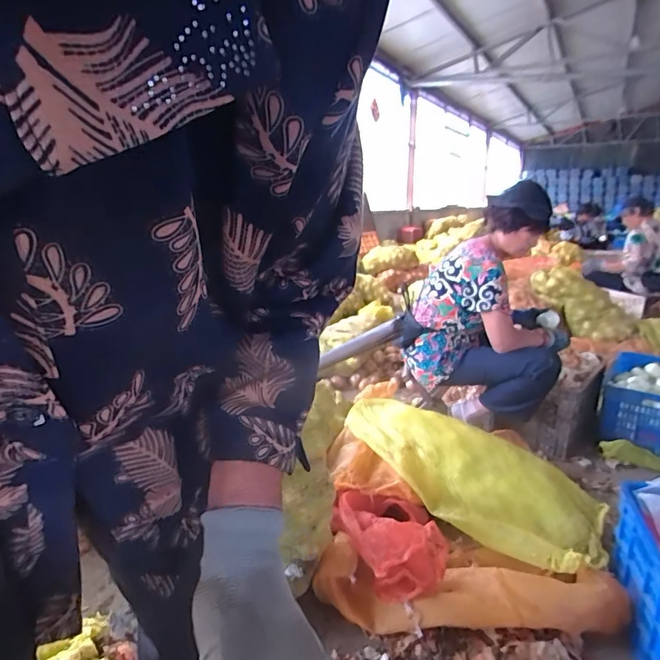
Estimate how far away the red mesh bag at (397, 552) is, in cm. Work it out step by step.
Edge pixels: (351, 488), (423, 595)
True size ≈ 32.3 cm
Size in the image = √((423 - 351)² + (595 - 488)²) = 129 px
Focal length ≈ 450 px
Depth = focal length · true size / size in the image = 450 · 32.3 / 129 = 112.7 cm
